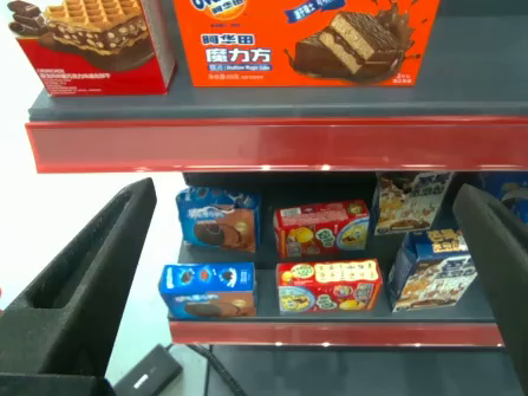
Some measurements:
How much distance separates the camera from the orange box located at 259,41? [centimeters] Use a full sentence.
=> Relative to the camera, the orange box located at 259,41 sits at a depth of 27 centimeters.
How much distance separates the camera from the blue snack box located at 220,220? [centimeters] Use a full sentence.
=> Relative to the camera, the blue snack box located at 220,220 sits at a depth of 63 centimeters.
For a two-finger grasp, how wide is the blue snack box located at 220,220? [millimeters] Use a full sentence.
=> For the blue snack box located at 220,220, the width is 132 millimeters.
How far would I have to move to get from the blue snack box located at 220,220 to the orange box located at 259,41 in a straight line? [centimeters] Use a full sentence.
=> Measured in 3D, the distance from the blue snack box located at 220,220 to the orange box located at 259,41 is 40 centimeters.
